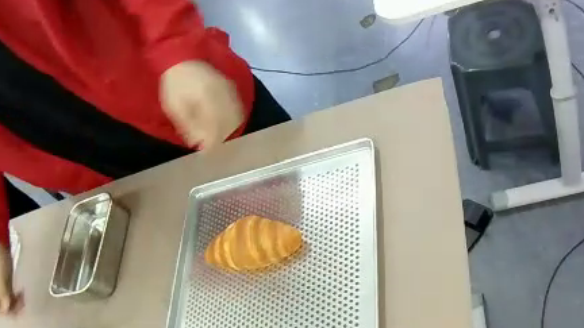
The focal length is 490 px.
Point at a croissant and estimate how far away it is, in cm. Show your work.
Location: (252, 243)
Edge pixels: (253, 216), (253, 269)
Span in pixels = 269 - 216 = 53 px
Actual span ≈ 6.7 cm
Distance from the camera = focal length · actual span / span in pixels = 490 · 6.7 / 53 = 61.9 cm
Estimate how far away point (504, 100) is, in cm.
143.4
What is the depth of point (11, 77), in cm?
62.0
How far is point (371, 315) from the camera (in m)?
0.516
